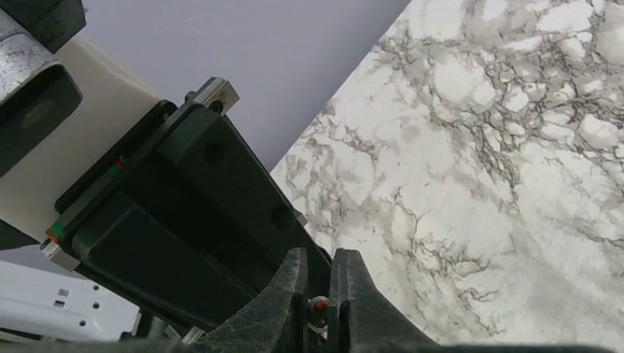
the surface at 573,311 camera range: 30.6 centimeters.
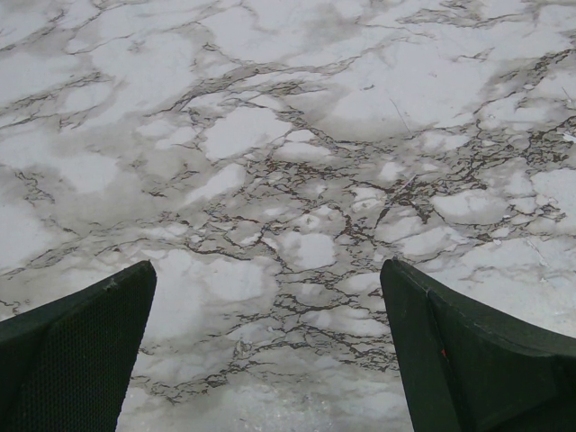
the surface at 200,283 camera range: 20.4 centimeters.
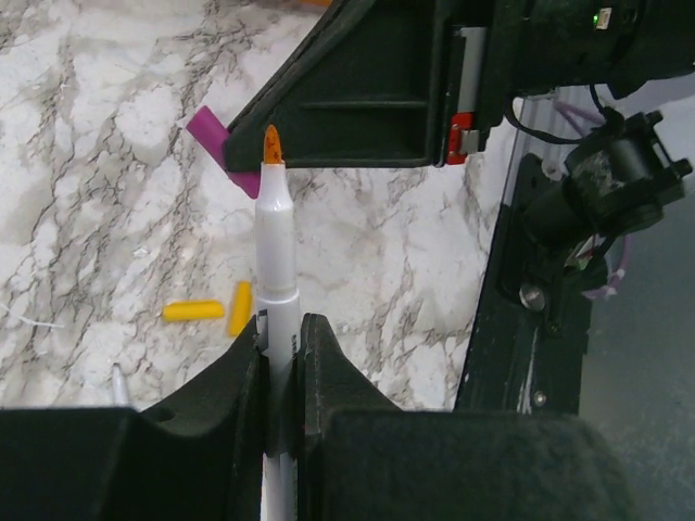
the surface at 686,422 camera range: 50.2 centimeters.
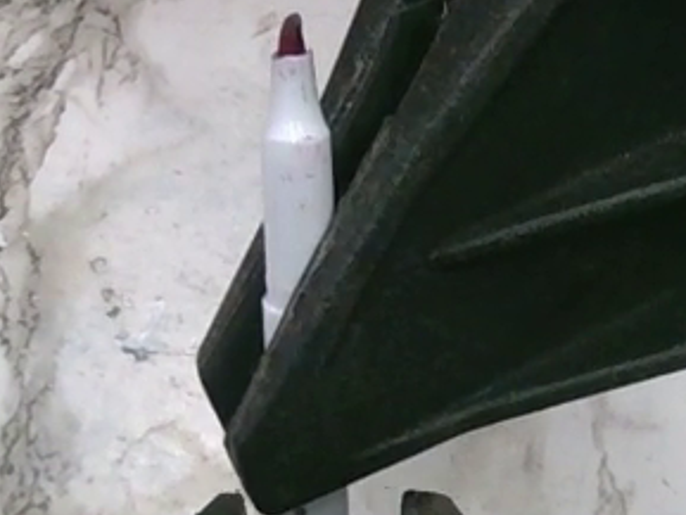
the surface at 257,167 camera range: 39.4 centimeters.
